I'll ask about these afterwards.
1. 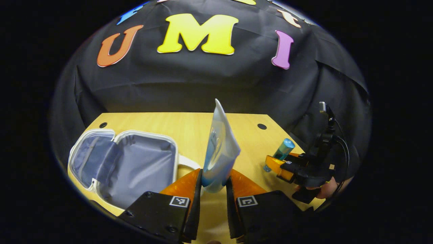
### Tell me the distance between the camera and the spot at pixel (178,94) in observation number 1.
It's 18.0 inches away.

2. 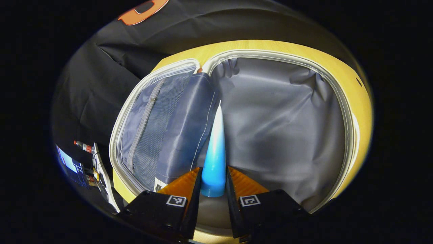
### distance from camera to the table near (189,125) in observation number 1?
Estimated at 17.4 inches.

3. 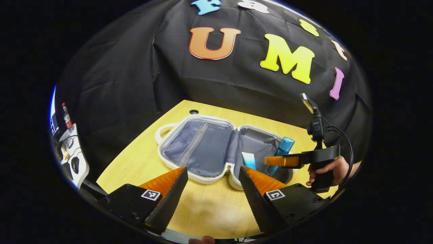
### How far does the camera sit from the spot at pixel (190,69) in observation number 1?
Estimated at 15.7 inches.

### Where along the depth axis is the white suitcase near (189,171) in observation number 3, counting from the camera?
9.1 inches from the camera.

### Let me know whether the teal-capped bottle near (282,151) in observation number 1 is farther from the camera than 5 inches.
yes

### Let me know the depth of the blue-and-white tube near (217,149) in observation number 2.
Maybe 4.9 inches.

